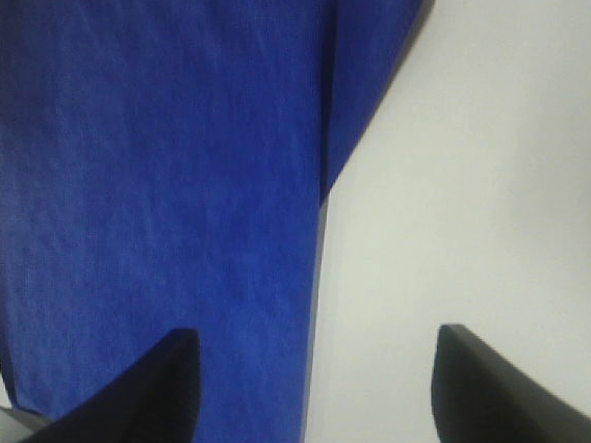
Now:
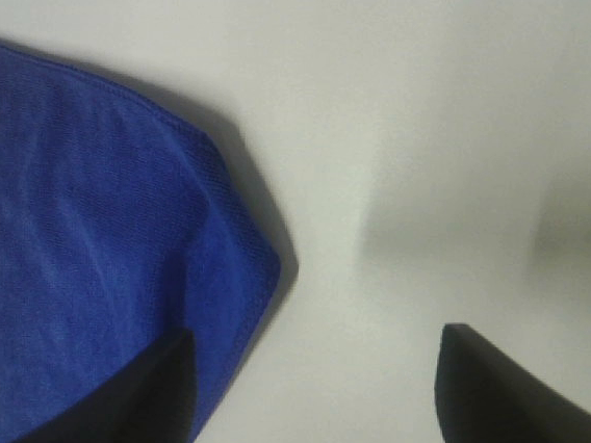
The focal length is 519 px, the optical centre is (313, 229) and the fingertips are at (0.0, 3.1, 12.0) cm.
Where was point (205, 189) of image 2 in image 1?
out of view
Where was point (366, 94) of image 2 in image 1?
out of view
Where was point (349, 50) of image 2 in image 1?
out of view
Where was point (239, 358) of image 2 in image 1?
[388, 74]
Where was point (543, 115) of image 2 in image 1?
out of view
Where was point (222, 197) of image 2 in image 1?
out of view
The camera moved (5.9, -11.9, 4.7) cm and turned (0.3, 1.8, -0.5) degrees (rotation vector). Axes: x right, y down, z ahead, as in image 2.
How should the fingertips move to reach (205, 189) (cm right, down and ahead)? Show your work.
Match in image 1: out of view, so can't triangulate
Depth ≈ 18.9 cm
Right of the camera = (x - centre x) · depth / focal length = (205 - 313) · 18.9 / 519 = -3.9 cm
Down from the camera = (y - centre y) · depth / focal length = (189 - 229) · 18.9 / 519 = -1.5 cm
From the fingertips = (right, down, depth) - fingertips = (-3.9, -1.5, 18.9) - (0.0, 3.1, 12.0) = (-3.9, -4.6, 6.9) cm
Between the fingers? no
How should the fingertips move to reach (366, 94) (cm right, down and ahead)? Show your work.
Match in image 1: out of view, so can't triangulate
Depth ≈ 17.3 cm
Right of the camera = (x - centre x) · depth / focal length = (366 - 313) · 17.3 / 519 = 1.8 cm
Down from the camera = (y - centre y) · depth / focal length = (94 - 229) · 17.3 / 519 = -4.5 cm
From the fingertips = (right, down, depth) - fingertips = (1.8, -4.5, 17.3) - (0.0, 3.1, 12.0) = (1.8, -7.6, 5.3) cm
Between the fingers? no
